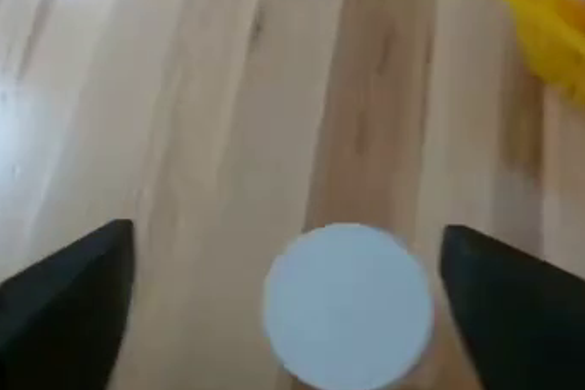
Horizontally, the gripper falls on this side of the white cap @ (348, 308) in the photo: left
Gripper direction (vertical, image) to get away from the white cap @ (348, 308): up.
